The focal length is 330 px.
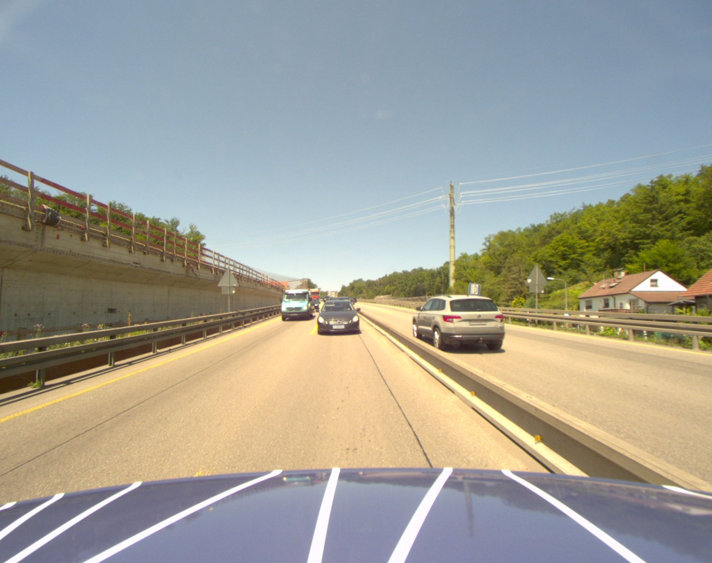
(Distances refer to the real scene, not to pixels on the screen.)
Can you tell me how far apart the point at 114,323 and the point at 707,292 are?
47502 millimetres

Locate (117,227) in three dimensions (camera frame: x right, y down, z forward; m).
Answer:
(-9.77, -2.17, 13.05)

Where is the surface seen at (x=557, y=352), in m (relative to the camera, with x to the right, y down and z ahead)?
(5.71, 2.07, 9.74)

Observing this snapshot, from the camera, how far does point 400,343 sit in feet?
33.4

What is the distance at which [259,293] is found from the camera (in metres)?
44.2

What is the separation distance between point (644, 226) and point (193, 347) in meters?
75.9

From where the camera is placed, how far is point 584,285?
80.8m

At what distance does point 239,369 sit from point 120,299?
1073 centimetres

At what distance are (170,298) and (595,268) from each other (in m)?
83.2

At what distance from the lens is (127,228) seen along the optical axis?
13.7 metres

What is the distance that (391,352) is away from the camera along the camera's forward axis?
9954 millimetres

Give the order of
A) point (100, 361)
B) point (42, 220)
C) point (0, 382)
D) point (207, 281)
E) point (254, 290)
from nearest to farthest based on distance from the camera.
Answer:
point (0, 382) → point (100, 361) → point (42, 220) → point (207, 281) → point (254, 290)

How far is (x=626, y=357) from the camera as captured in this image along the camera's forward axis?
29.9 ft

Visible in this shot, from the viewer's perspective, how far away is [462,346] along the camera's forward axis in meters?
7.54

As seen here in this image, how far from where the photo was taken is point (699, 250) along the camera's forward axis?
2098 inches

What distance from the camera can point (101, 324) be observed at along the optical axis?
13.5 meters

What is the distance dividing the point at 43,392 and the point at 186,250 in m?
14.1

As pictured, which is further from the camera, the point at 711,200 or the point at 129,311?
the point at 711,200

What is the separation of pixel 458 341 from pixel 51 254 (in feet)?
41.0

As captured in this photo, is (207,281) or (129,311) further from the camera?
(207,281)

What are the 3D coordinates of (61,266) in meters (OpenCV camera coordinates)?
(-10.19, -0.48, 10.83)

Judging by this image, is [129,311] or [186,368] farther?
[129,311]

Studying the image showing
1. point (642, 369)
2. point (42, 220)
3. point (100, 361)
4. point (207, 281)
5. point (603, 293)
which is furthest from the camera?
point (603, 293)
